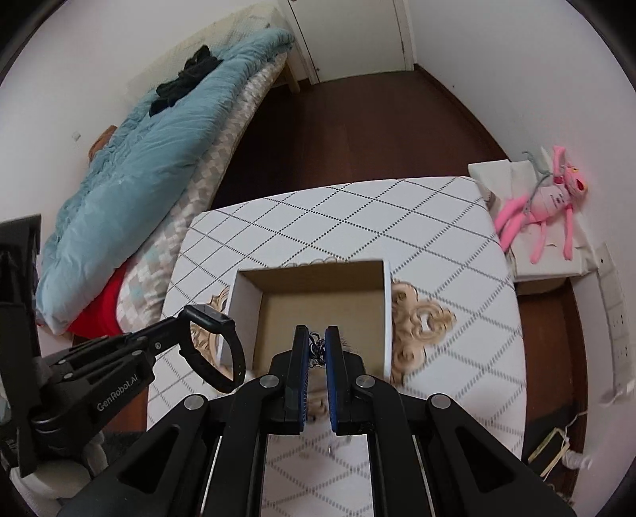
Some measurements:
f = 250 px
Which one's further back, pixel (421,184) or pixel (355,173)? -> pixel (355,173)
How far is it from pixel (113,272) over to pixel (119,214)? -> 4.8 in
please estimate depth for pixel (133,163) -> 16.5 in
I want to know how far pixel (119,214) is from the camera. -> 15.0 in
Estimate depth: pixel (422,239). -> 12.3 in
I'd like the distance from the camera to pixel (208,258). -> 16.1 in
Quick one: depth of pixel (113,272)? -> 15.4 in
